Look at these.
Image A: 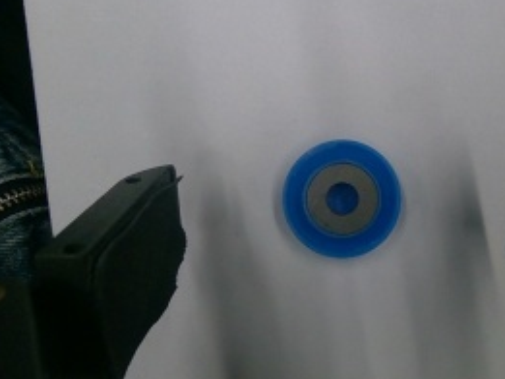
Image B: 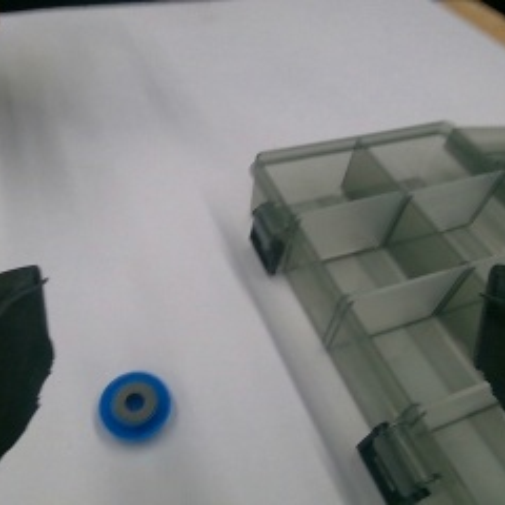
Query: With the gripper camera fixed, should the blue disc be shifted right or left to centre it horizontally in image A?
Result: Left
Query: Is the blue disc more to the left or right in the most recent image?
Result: Left
